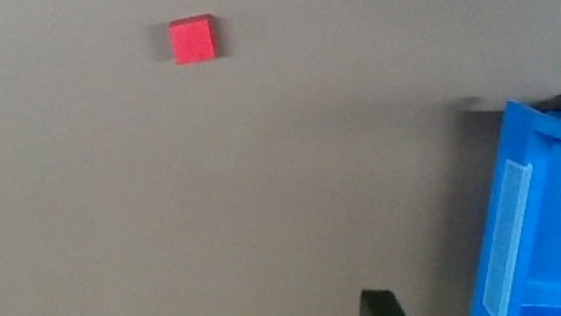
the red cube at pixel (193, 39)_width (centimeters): 4
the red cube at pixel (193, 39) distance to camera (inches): 22
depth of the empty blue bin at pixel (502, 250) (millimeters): 558
